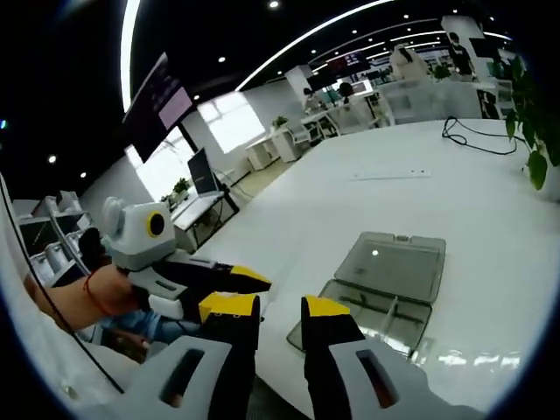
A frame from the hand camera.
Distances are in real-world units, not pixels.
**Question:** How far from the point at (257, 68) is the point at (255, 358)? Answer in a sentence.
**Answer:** A string stretched from the point at (255, 358) to the point at (257, 68) would measure 223.6 inches.

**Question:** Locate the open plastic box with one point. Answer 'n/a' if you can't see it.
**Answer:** (390, 266)

